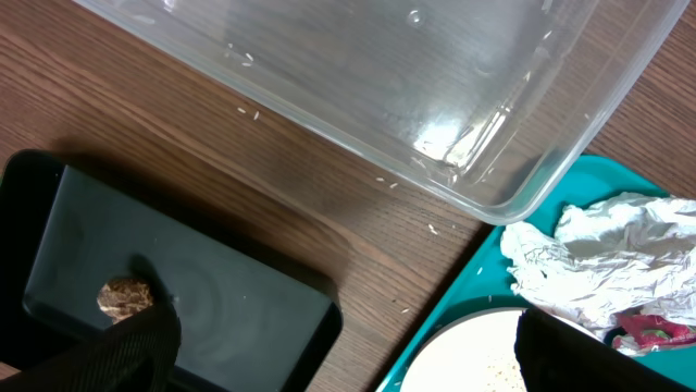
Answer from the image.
The range from the camera to the wooden table seen at (359, 218) is 288 mm.
Comparing how far the point at (546, 375) and the point at (291, 353) are from the camera, the farther is the point at (291, 353).
The point at (591, 256) is at a depth of 251 mm.
The z-distance from the camera to the point at (117, 178) is 290 mm.
Looking through the camera, the point at (633, 178) is about 259 mm away.
The point at (56, 253) appears at a camera distance of 306 mm.
